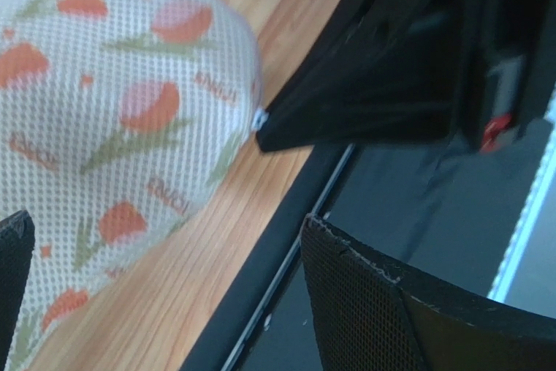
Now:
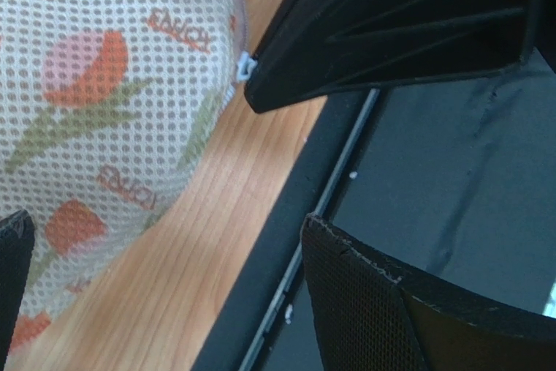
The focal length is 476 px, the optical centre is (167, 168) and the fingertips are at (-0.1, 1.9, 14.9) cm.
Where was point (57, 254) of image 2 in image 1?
[105, 243]
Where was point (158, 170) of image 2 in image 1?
[191, 185]
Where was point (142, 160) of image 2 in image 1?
[182, 176]
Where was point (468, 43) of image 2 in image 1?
[415, 121]
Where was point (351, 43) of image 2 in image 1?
[337, 112]
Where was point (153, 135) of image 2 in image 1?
[191, 158]
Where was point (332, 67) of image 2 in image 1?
[321, 127]
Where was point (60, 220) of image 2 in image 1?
[112, 216]
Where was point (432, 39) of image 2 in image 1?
[391, 115]
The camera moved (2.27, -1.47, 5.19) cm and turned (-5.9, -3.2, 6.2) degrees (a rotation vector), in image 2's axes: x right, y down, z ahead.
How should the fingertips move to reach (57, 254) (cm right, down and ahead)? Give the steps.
Same point in image 1: (105, 243)
Lens distortion: small
Corrected for the turn = (105, 243) rotated by (5.9, 3.2, -6.2) degrees = (138, 198)
Parallax in x = 138 − 57 = 81 px
Pixels from centre = 138 − 167 = -29 px
Depth = (focal length × move right − pixels from centre × move ahead) / parallax = (476 × 2.27 − (-29) × 5.19) / 81 = (1080.52 − (-150.51)) / 81 = 1231.03 / 81 = 15.2 cm
Right of the camera = (x − centre x) × depth / focal length = (57 − 167) × 15.2 / 476 = -3.5 cm
Down from the camera = (y − centre y) × depth / focal length = (254 − 168) × 15.2 / 476 = 2.7 cm
From the fingertips = (right, down, depth) − fingertips = (-3.5, 2.7, 15.2) − (-0.1, 1.9, 14.9) = (-3.4, 0.8, 0.3) cm
Between the fingers? maybe
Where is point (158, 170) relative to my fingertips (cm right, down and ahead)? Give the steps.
Same point in image 1: (191, 185)
Lens distortion: small
Corrected for the turn = (191, 185) rotated by (5.9, 3.2, -6.2) degrees = (217, 132)
Parallax in x = 217 − 158 = 59 px
Pixels from centre = 217 − 167 = 50 px
Depth = (focal length × move right − pixels from centre × move ahead) / parallax = (476 × 2.27 − 50 × 5.19) / 59 = (1080.52 − 259.5) / 59 = 821.02 / 59 = 13.9 cm
Right of the camera = (x − centre x) × depth / focal length = (158 − 167) × 13.9 / 476 = -0.3 cm
Down from the camera = (y − centre y) × depth / focal length = (170 − 168) × 13.9 / 476 = 0.1 cm
From the fingertips = (right, down, depth) − fingertips = (-0.3, 0.1, 13.9) − (-0.1, 1.9, 14.9) = (-0.2, -1.8, -1.0) cm
Between the fingers? no
